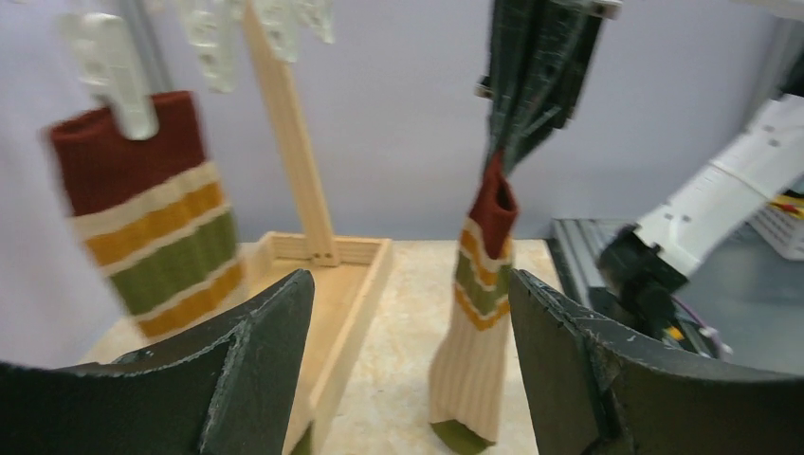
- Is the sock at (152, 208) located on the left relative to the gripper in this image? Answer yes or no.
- Yes.
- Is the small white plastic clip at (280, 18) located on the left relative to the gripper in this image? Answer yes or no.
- Yes.
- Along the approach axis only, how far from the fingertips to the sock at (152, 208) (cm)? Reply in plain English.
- Looking down the gripper's axis, the fingertips are behind the sock at (152, 208) by 5.8 cm.
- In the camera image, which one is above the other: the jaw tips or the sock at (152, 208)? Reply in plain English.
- In the camera image, the sock at (152, 208) is above the jaw tips.
